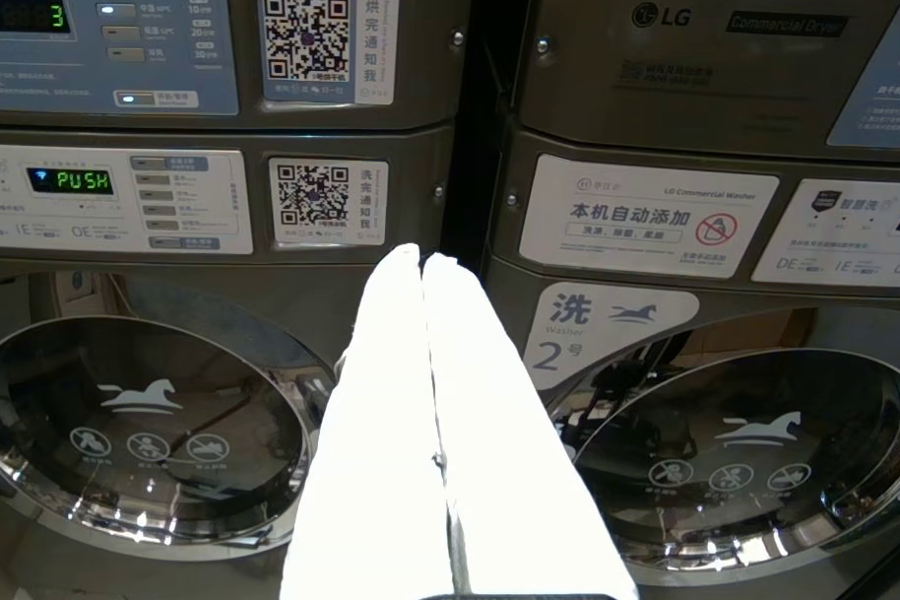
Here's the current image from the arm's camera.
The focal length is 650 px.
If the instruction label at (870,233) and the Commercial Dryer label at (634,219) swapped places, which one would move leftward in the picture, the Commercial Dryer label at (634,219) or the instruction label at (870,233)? The instruction label
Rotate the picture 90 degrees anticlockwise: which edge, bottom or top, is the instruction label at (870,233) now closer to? Top
